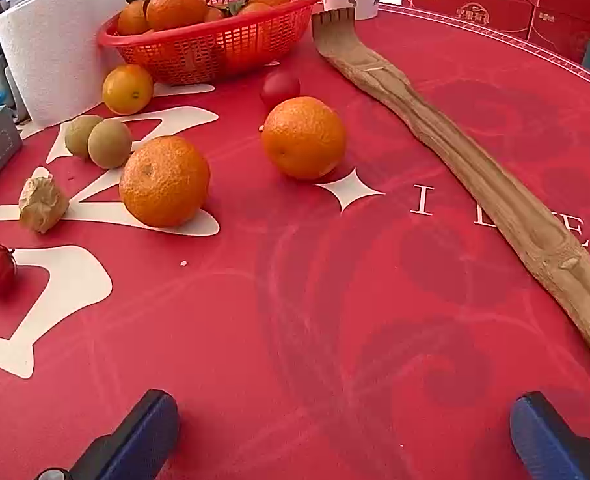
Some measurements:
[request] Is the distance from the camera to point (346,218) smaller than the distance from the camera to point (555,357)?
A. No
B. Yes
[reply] A
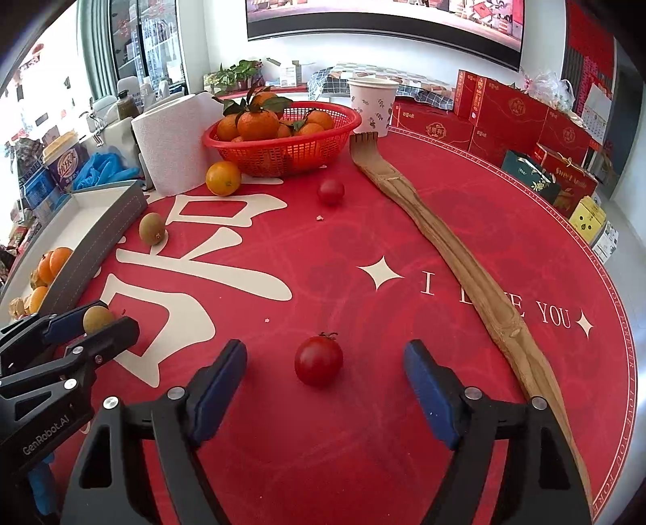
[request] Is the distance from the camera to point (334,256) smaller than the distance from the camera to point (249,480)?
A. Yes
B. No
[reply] B
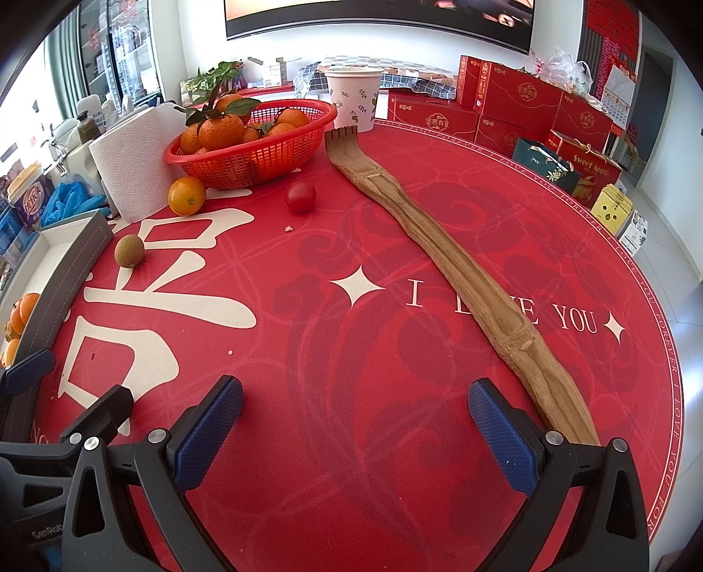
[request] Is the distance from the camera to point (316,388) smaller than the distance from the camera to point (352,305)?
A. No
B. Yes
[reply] B
